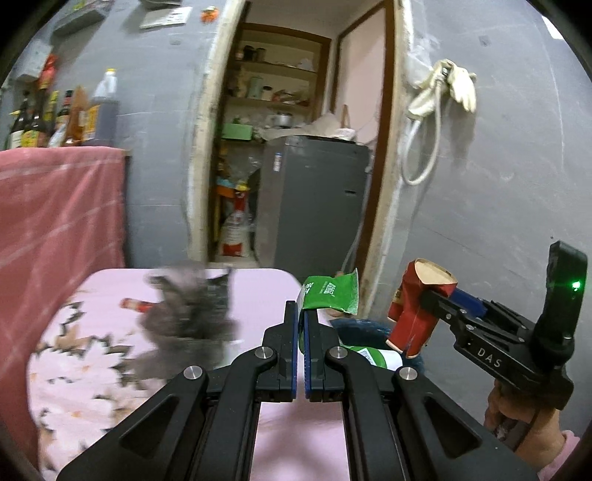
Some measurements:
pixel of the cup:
(416, 310)
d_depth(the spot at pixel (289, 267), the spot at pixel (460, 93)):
798 mm
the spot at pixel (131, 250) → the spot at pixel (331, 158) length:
984 mm
